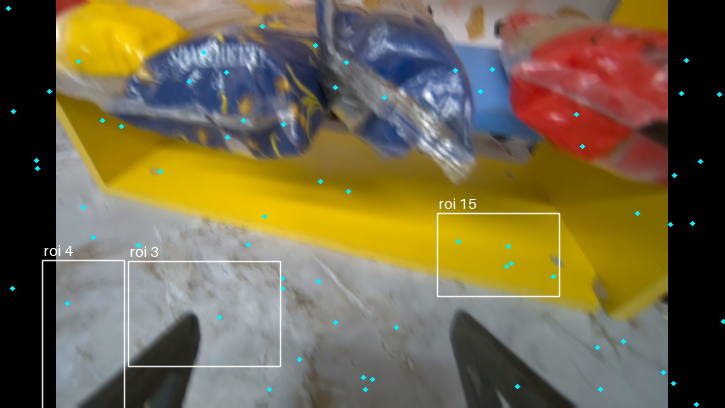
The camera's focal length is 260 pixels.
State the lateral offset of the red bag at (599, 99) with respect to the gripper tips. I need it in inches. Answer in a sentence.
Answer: The lateral shift required before the jaws line up with the red bag at (599, 99) is 3.8 in right.
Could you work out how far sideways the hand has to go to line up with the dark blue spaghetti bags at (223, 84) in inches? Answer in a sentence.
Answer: To line the gripper up with the dark blue spaghetti bags at (223, 84), it needs to move 1.4 in left.
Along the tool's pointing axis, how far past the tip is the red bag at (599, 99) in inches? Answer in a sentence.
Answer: To be level with the red bag at (599, 99), the gripper must still advance 1.2 in.
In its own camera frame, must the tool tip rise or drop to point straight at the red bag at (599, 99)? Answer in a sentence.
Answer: In this camera frame, the fingers aim at the red bag at (599, 99) once they move up.
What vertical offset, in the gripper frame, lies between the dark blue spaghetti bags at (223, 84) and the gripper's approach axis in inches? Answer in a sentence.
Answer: To bring the jaws onto the dark blue spaghetti bags at (223, 84) vertically in the wrist view, the gripper should travel 2.9 in up.
